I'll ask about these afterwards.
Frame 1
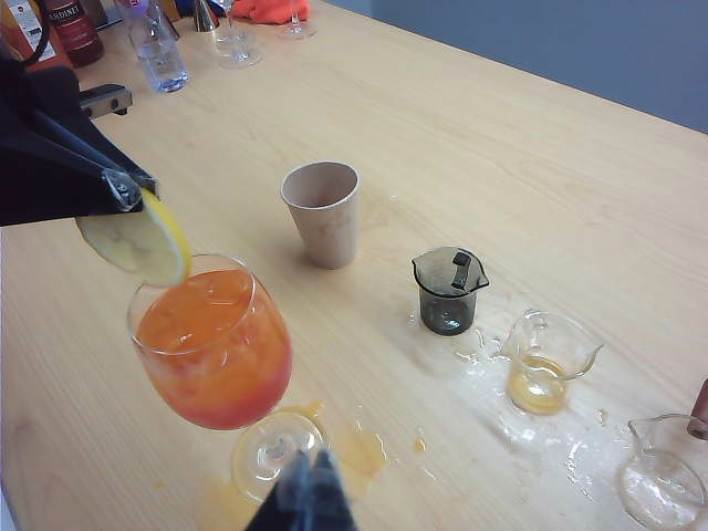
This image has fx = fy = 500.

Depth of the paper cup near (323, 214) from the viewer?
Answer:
approx. 0.462 m
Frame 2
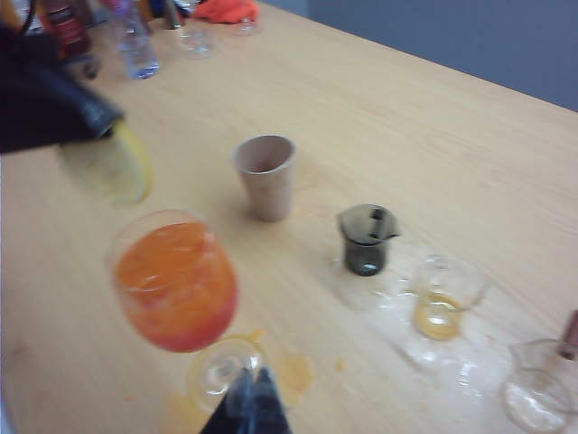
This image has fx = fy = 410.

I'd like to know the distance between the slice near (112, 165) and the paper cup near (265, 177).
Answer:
approx. 0.238 m
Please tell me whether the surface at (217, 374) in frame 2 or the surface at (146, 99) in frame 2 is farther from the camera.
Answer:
the surface at (146, 99) in frame 2
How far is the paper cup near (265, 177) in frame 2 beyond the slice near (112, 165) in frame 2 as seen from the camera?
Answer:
approx. 0.225 m
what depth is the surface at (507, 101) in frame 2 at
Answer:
approx. 0.662 m
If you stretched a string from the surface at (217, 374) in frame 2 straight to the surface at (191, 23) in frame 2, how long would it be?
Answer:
approx. 0.873 m
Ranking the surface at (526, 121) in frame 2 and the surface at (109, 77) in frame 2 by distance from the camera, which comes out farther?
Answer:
the surface at (109, 77) in frame 2
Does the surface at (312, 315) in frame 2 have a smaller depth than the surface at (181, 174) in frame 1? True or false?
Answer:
true
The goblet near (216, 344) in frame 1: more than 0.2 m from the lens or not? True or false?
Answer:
true
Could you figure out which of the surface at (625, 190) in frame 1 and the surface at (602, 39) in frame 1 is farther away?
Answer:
the surface at (602, 39) in frame 1
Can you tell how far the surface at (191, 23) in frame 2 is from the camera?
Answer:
approx. 0.993 m
